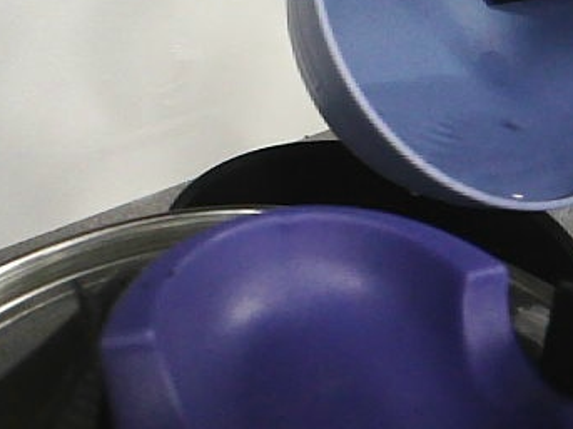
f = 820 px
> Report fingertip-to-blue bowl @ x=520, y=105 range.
8.4 inches
